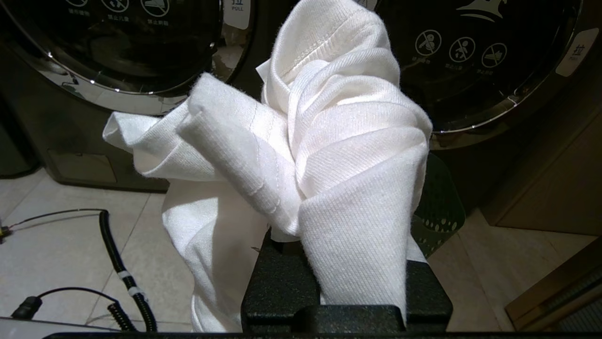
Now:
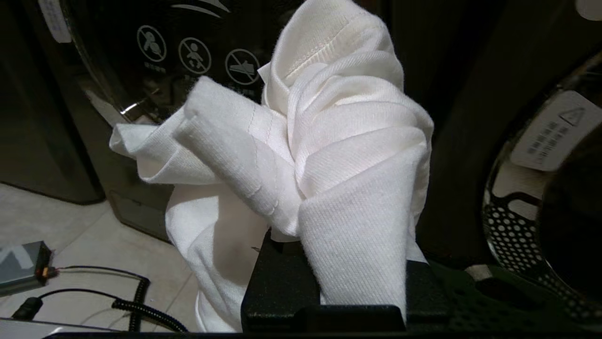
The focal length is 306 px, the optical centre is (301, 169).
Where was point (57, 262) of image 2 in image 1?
[6, 224]
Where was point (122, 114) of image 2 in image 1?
[53, 60]
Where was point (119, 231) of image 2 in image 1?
[62, 191]
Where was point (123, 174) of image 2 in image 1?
[60, 126]
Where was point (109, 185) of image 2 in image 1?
[44, 144]
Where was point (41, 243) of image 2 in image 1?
out of view
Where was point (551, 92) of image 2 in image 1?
out of view
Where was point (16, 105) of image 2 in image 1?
out of view
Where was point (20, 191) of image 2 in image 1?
out of view
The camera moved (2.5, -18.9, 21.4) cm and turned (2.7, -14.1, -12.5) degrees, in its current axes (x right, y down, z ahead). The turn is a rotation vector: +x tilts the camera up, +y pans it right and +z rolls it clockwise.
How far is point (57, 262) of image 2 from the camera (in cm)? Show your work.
In image 1: (6, 224)
Lens distortion: small
Corrected for the turn = (6, 224) rotated by (-2.7, 14.1, 12.5) degrees = (119, 181)
Disparity in y = 181 - 262 = -81 px
Pixels from centre = 181 - 169 = 12 px
Depth = (focal length * move down - pixels from centre * move ahead) / disparity = (306 * (-18.9) - 12 * 21.4) / (-81) = (-5783.4 - 256.8) / (-81) = -6040.2 / (-81) = 74.6 cm
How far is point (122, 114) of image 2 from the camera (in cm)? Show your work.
In image 1: (53, 60)
Lens distortion: small
Corrected for the turn = (53, 60) rotated by (-2.7, 14.1, 12.5) degrees = (183, 54)
Disparity in x = 183 - 122 = 61 px
Pixels from centre = 183 - 301 = -118 px
Depth = (focal length * move right - pixels from centre * move ahead) / disparity = (306 * 2.5 - (-118) * 21.4) / 61 = (765 - (-2525.2)) / 61 = 3290.2 / 61 = 53.9 cm
